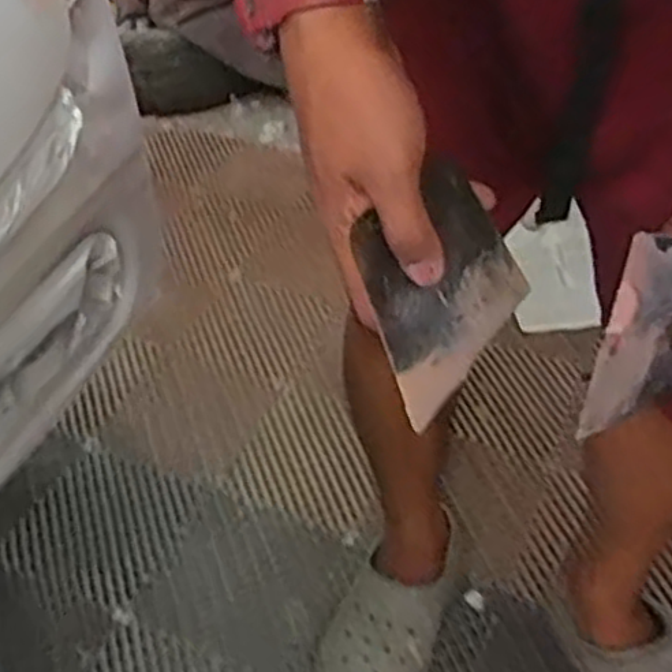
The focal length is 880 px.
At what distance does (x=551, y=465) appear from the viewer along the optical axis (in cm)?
119.0

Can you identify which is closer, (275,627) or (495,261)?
(495,261)

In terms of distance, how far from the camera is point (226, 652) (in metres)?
1.03

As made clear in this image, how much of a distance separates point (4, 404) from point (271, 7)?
0.33 metres

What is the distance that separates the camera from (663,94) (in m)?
0.53

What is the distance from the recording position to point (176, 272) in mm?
1533

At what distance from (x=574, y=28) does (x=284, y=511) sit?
0.80 m

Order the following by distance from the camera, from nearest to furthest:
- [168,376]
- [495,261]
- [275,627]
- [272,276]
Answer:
[495,261] < [275,627] < [168,376] < [272,276]

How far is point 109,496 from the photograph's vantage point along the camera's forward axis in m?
1.22

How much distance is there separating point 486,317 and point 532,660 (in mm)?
674

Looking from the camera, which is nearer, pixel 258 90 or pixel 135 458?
pixel 135 458

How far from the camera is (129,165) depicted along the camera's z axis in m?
0.63

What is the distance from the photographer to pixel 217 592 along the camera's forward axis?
1088 millimetres

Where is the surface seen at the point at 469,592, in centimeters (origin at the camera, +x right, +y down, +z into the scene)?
(15.8, 30.3, 106.3)

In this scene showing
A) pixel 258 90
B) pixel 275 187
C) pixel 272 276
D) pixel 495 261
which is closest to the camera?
pixel 495 261

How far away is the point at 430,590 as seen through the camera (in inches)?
39.42

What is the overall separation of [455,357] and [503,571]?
710 millimetres

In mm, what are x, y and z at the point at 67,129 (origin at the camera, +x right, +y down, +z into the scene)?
(-162, -125, 532)

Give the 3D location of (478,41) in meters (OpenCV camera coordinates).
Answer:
(0.086, -0.177, 0.520)

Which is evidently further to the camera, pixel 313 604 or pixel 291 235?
pixel 291 235

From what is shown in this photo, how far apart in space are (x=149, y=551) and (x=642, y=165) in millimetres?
816

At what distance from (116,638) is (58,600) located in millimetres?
107

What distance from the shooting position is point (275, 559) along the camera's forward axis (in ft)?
3.67
